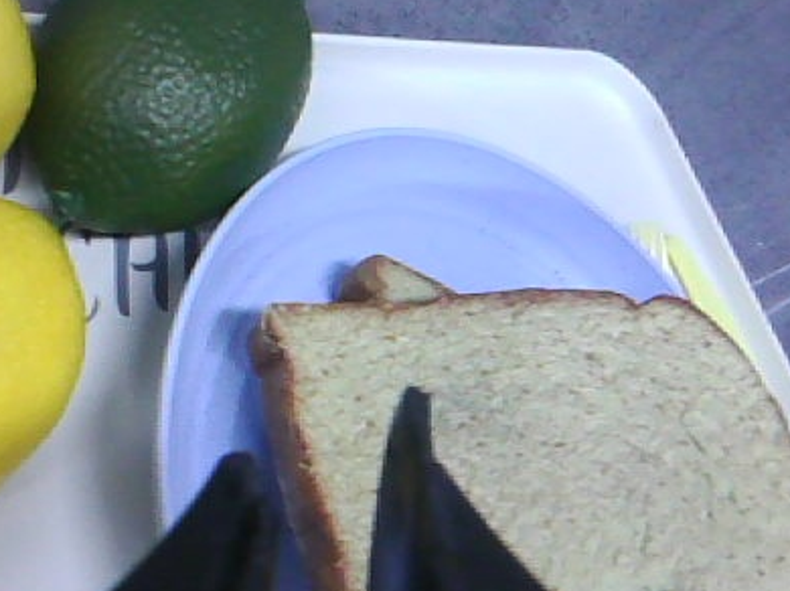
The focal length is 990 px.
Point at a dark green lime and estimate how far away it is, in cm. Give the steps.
Position in the image: (167, 71)
Edge pixels: (37, 79), (308, 79)
Size in pixels = 308 - 37 = 271 px
Actual size ≈ 6.7 cm
Depth = focal length · actual size / size in pixels = 990 · 6.7 / 271 = 24.5 cm
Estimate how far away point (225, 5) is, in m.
0.235
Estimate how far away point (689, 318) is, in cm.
28.7
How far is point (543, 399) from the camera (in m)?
0.254
